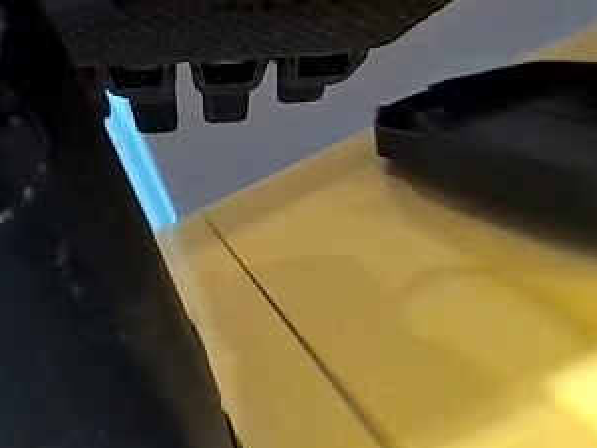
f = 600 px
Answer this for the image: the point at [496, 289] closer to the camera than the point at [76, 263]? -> no
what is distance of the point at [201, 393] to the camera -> 7.7 cm
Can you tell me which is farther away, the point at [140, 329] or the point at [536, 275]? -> the point at [536, 275]
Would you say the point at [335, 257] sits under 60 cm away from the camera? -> yes
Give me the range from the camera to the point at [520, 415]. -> 22.2 cm
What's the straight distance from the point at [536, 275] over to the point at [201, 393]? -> 24.1 cm
